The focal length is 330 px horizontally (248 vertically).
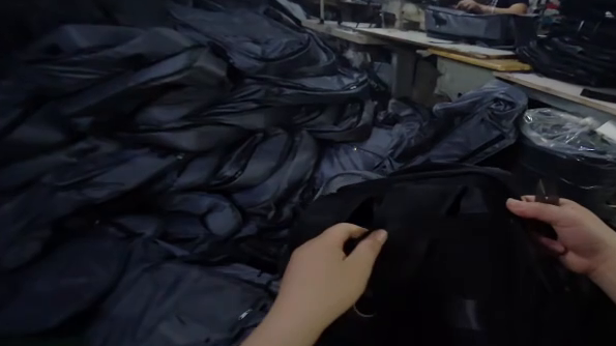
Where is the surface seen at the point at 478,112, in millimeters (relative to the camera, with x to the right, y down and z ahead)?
(454, -232, 840)

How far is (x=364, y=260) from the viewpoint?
0.271 m

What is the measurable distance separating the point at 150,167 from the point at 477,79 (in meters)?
1.167

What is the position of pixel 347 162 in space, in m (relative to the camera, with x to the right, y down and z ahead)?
(0.148, -0.057, 1.296)

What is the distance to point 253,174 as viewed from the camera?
1180 mm

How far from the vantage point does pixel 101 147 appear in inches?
53.34

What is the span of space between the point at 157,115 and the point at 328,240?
1125 millimetres

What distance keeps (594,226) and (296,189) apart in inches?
39.38

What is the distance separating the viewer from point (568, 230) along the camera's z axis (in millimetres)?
221

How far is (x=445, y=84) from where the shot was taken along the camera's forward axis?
1.323m

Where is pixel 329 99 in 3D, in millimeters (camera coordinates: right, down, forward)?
(86, -343, 1264)

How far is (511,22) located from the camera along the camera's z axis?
3.838 ft

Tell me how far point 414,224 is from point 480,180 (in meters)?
0.089

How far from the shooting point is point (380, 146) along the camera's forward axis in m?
1.296

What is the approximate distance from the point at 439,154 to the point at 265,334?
2.855 feet

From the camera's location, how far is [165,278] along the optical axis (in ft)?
3.414

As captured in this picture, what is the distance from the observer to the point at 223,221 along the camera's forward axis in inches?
45.09
